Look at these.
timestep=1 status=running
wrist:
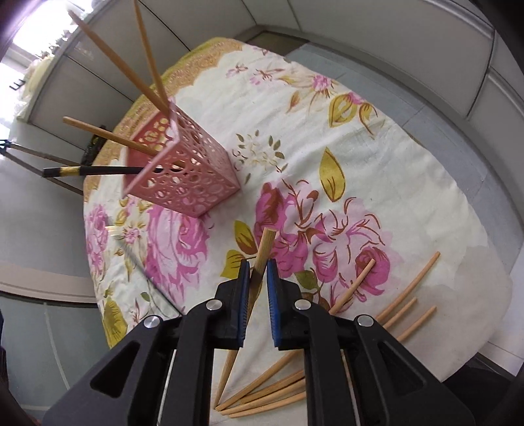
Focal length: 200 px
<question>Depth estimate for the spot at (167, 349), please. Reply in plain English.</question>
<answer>It's about 6.1 centimeters away.</answer>
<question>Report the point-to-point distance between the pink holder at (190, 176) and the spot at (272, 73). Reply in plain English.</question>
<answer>Somewhere around 21.2 centimeters.</answer>
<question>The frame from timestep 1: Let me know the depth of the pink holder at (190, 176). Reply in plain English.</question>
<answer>It's about 17.0 centimeters away.</answer>
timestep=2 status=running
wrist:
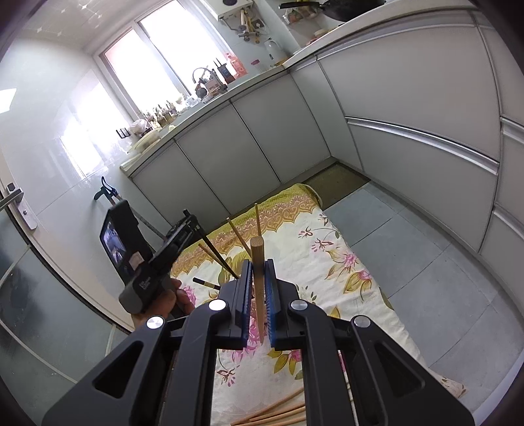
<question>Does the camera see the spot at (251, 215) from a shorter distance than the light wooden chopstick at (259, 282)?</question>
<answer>no</answer>
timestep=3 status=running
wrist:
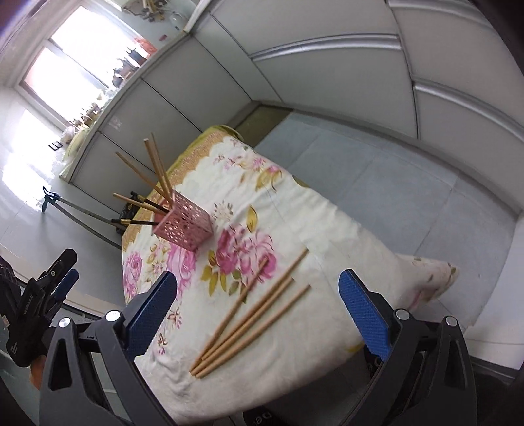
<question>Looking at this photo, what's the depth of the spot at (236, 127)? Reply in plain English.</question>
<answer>Roughly 131.1 centimeters.</answer>
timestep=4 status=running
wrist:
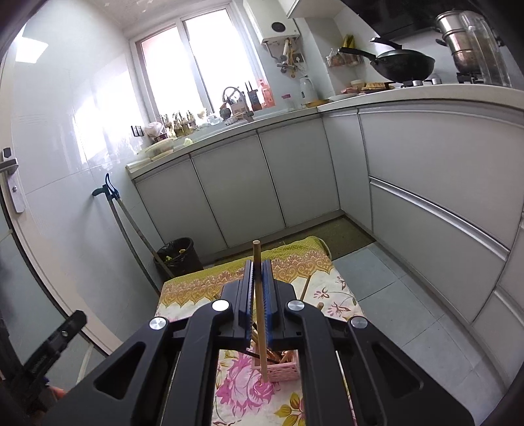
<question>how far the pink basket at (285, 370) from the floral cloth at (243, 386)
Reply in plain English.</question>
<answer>12.4 centimeters</answer>
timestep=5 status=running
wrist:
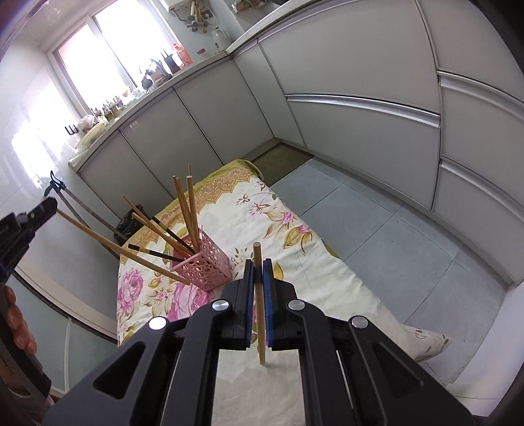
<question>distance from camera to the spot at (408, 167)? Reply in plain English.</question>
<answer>48.0 centimeters, roughly.</answer>
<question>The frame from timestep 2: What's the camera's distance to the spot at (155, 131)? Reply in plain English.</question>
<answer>It's 123.5 centimeters away.</answer>
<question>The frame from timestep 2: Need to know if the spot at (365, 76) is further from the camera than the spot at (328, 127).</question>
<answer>no</answer>
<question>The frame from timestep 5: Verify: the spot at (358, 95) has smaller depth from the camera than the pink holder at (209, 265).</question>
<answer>no</answer>
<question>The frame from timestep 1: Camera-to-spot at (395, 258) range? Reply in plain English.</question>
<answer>It's about 13.6 centimeters away.</answer>
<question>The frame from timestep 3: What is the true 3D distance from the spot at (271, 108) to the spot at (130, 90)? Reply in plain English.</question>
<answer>I get 90.5 centimeters.</answer>
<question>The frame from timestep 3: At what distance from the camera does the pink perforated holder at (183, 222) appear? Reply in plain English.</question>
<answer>35.3 centimeters or so.</answer>
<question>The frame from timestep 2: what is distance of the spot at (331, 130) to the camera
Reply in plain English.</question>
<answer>103.4 centimeters, roughly.</answer>
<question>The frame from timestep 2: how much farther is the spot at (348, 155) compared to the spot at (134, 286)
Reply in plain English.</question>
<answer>by 86.7 centimeters</answer>
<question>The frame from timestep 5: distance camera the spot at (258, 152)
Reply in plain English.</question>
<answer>137.4 centimeters.</answer>
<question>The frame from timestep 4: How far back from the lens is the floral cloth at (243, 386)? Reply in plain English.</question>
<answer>Looks like 31.3 centimeters.</answer>
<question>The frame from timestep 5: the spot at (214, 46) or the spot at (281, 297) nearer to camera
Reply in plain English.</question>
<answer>That would be the spot at (281, 297).</answer>
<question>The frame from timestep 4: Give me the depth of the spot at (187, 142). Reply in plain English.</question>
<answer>130.8 centimeters, roughly.</answer>
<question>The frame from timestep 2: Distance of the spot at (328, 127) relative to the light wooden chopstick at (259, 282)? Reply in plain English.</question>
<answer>They're about 115.7 centimeters apart.</answer>
